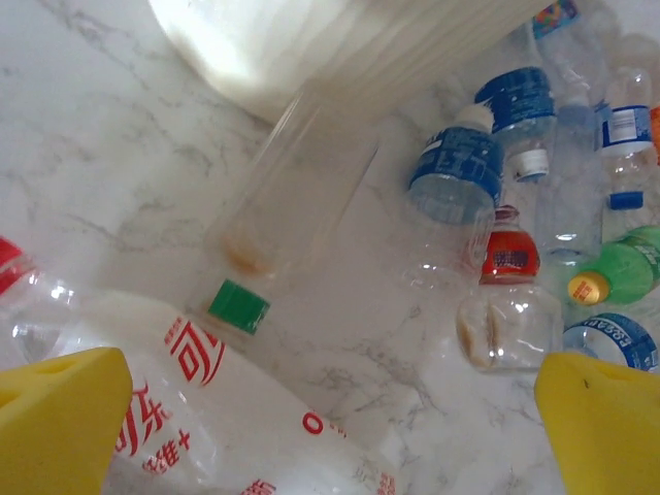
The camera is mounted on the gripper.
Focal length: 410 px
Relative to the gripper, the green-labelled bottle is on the right.
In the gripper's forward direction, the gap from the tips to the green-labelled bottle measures 0.241 m.
